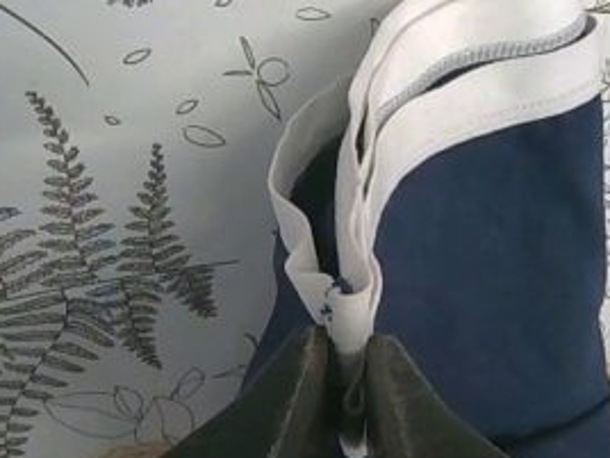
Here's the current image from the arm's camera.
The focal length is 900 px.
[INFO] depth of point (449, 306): 9.3 inches
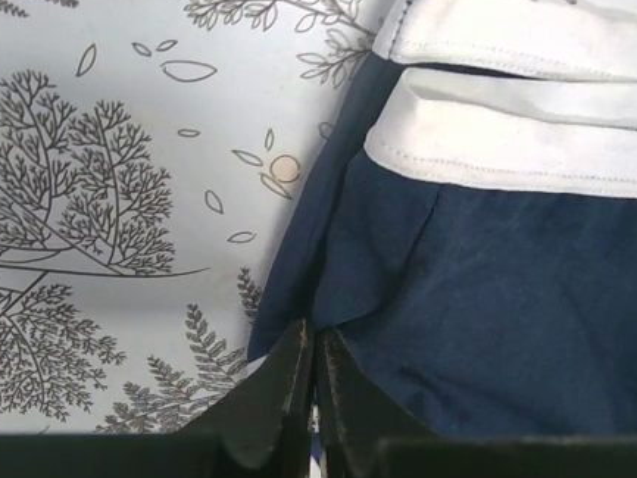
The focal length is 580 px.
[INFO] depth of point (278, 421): 3.3 inches
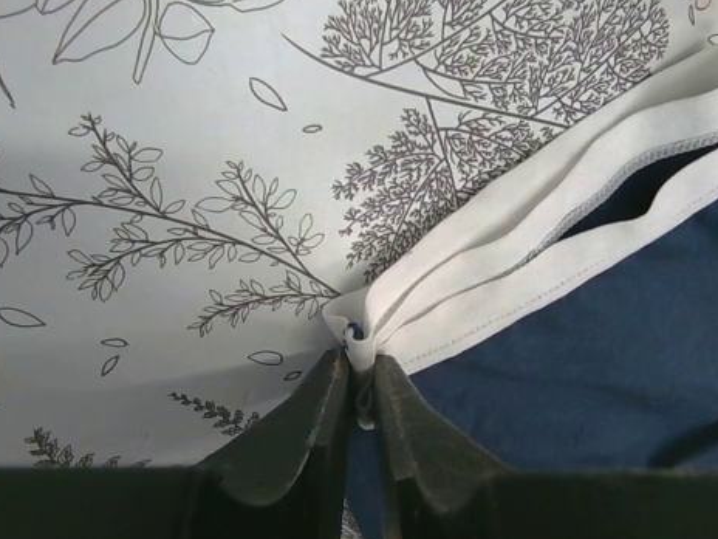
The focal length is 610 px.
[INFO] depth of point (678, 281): 7.0 inches
